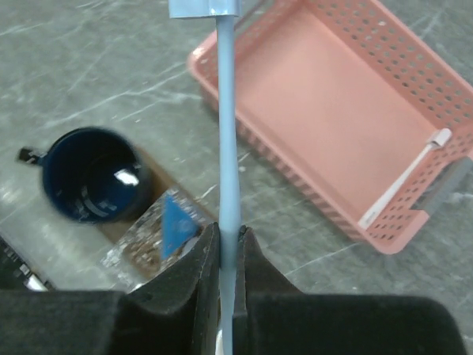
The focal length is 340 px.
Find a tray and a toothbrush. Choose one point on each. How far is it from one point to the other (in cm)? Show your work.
Tray: pixel (350, 93), depth ~ 45.1 cm
Toothbrush: pixel (440, 136), depth ~ 43.0 cm
Difference in the image plane ~ 12.4 cm
Depth difference = 45.1 - 43.0 = 2.1 cm
Distance = sqrt(difference in the image plane**2 + depth difference**2) = sqrt(12.4**2 + 2.1**2) = 12.6 cm
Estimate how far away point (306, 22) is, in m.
0.459
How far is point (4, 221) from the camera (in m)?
0.401
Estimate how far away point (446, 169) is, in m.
0.383
